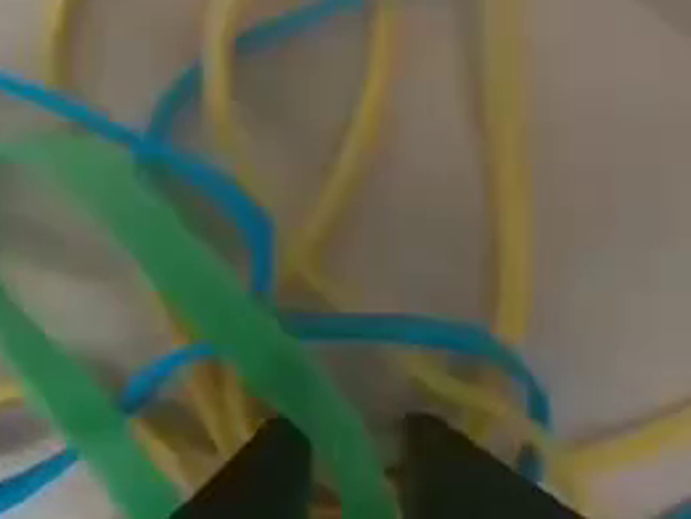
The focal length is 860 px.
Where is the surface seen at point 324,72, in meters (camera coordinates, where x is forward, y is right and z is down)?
(0.083, -0.002, -0.018)

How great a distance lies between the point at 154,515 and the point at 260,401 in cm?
1.9

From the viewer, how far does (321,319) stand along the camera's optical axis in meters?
0.09

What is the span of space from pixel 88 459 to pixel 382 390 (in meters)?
0.03

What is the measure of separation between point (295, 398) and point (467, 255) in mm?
23

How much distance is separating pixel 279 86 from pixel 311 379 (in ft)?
0.10

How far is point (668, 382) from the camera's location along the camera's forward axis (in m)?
0.10

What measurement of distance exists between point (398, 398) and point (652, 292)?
0.03 meters

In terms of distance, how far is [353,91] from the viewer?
3.32 inches

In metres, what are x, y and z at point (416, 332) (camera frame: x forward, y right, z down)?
(0.089, 0.007, 0.008)

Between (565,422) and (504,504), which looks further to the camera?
(565,422)

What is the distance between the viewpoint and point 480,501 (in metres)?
0.08

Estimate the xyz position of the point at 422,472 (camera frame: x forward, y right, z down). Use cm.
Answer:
(9.0, 0.8, 2.2)

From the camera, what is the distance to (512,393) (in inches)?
3.73

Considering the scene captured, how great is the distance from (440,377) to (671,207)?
30mm

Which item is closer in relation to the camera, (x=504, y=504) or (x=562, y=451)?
(x=504, y=504)

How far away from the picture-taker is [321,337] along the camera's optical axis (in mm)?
90

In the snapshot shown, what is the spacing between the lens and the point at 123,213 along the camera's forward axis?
84 millimetres

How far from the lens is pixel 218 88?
0.255 feet

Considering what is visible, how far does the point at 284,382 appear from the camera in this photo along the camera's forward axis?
89 millimetres
